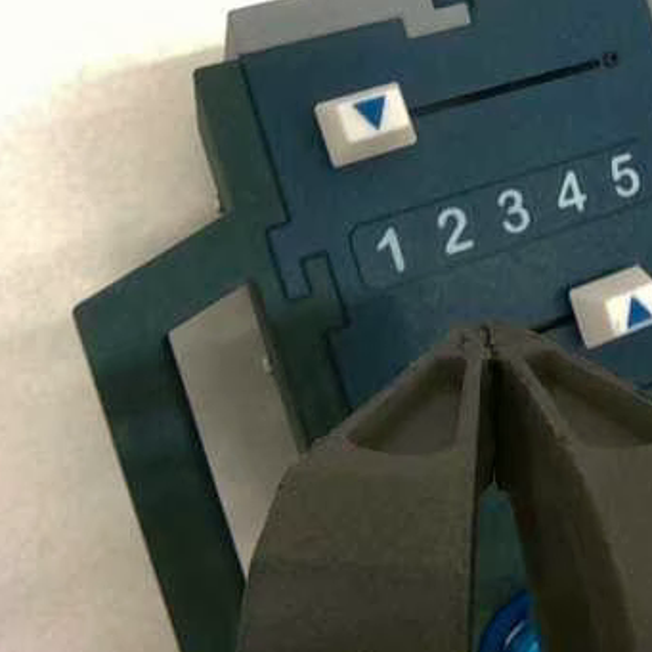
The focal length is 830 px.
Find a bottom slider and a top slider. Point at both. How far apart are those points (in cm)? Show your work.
Bottom slider: pixel (620, 306), depth ≈ 18.3 cm
Top slider: pixel (366, 123), depth ≈ 17.0 cm
Difference across the image ≈ 6.7 cm
Depth difference = 18.3 - 17.0 = 1.3 cm
Straight-line distance = sqrt(difference across the image^2 + depth difference^2) = sqrt(6.7^2 + 1.3^2) = 6.8 cm
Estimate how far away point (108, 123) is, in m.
0.252
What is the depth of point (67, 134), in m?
0.249
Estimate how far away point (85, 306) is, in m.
0.167
